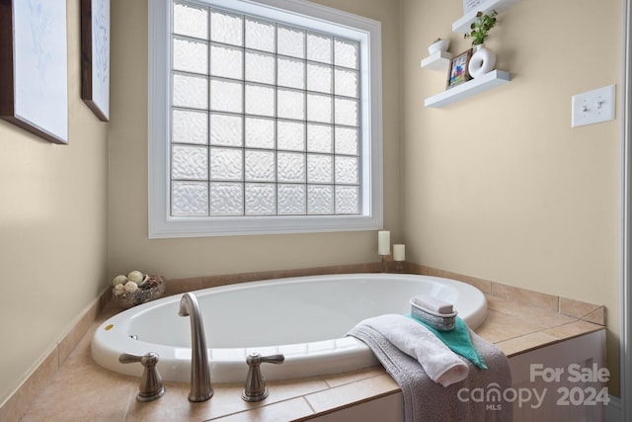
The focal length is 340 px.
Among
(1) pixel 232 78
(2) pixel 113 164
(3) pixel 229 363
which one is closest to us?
(3) pixel 229 363

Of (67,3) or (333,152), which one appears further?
(333,152)

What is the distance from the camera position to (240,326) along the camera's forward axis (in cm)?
169

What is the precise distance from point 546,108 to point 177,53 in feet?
6.25

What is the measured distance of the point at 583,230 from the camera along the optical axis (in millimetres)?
1354

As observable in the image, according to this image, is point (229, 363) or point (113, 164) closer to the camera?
point (229, 363)

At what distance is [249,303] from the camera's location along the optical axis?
173cm

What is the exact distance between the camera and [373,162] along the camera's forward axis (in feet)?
7.58

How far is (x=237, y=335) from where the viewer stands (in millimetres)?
1672

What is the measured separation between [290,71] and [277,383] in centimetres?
188

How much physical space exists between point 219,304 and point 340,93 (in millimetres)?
1583

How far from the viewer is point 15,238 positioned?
2.54 feet

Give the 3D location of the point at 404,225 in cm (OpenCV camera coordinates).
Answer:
(63, 11, 238)

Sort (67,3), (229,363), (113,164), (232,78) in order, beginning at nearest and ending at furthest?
1. (229,363)
2. (67,3)
3. (113,164)
4. (232,78)

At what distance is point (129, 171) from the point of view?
171 cm

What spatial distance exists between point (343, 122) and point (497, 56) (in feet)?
3.24

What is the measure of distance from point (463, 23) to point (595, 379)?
5.58 ft

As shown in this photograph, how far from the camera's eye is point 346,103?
235cm

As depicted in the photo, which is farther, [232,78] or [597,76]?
[232,78]

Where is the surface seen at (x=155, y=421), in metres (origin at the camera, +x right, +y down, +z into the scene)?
(-0.34, 0.45, 0.72)

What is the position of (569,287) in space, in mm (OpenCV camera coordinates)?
(1062, 319, 1405)

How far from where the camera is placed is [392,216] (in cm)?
238

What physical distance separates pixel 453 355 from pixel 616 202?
3.02 feet
